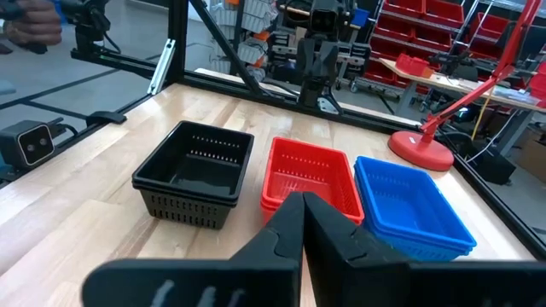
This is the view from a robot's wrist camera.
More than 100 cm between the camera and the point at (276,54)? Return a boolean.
false
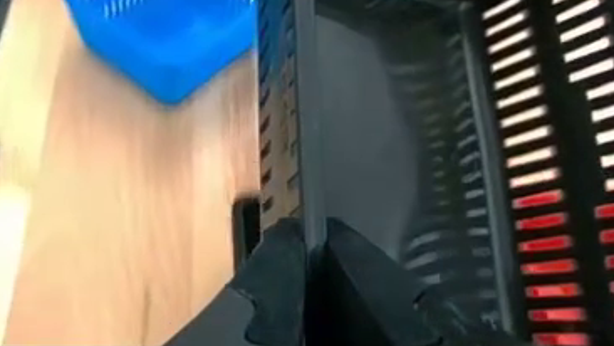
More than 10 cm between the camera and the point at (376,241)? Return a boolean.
true
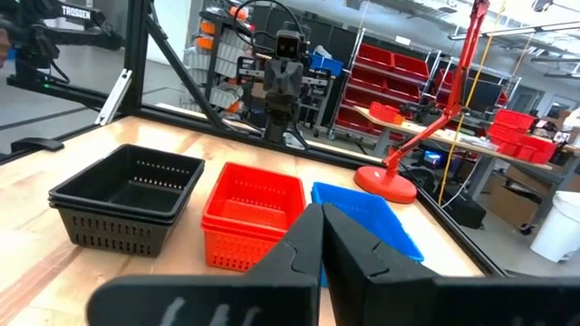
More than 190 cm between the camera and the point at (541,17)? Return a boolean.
true
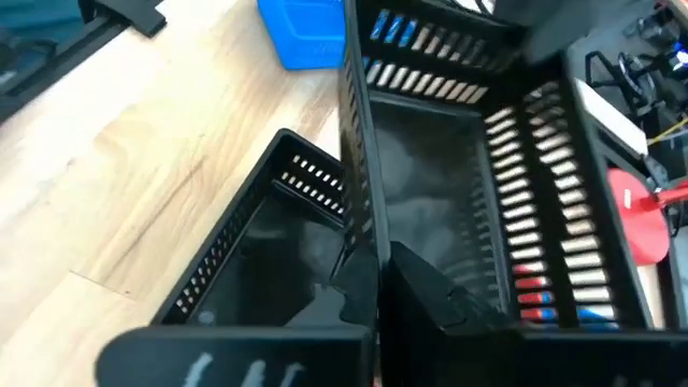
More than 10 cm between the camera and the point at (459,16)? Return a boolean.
true
